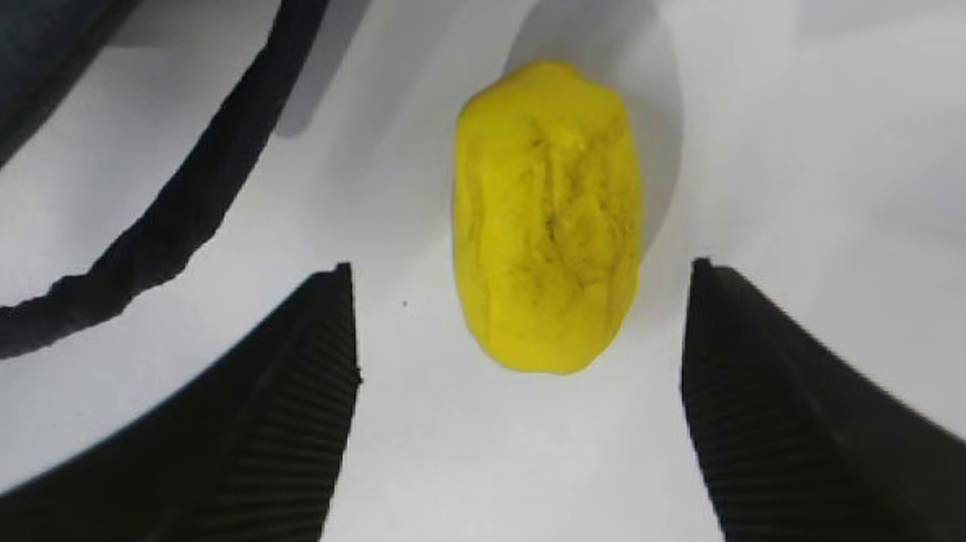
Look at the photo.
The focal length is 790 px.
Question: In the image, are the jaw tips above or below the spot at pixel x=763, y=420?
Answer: above

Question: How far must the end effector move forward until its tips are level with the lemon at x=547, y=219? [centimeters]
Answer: 5.0 centimeters

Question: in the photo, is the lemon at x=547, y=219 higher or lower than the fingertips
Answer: higher

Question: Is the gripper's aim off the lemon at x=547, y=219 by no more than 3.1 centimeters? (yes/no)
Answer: yes

